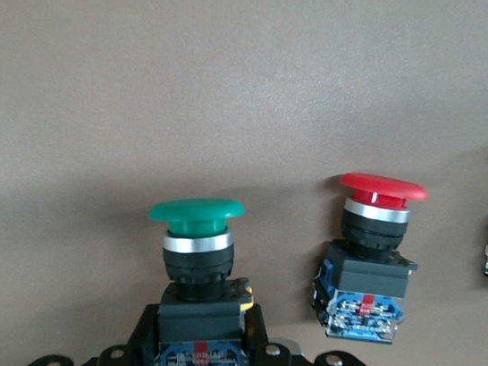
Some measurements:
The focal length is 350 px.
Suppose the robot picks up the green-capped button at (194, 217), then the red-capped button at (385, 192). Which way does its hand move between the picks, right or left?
right

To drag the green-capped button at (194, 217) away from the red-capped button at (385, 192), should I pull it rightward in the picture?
no

